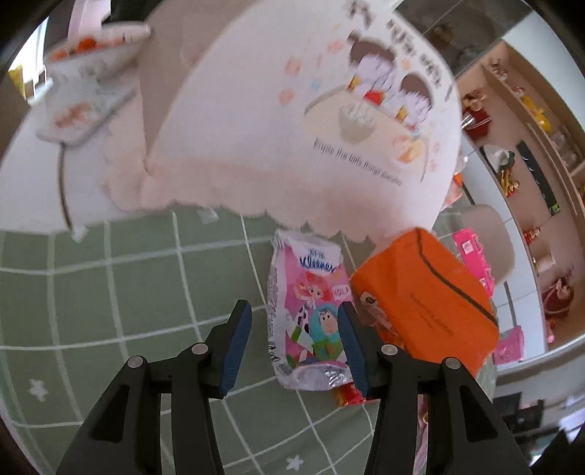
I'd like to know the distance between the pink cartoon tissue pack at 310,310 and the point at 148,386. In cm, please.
10.0
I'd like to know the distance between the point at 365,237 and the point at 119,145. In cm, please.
25.2
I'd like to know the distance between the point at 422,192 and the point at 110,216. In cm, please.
31.0
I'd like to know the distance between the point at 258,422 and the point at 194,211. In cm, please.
14.7
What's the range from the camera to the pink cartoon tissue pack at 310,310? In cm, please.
13.4
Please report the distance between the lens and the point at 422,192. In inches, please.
9.3
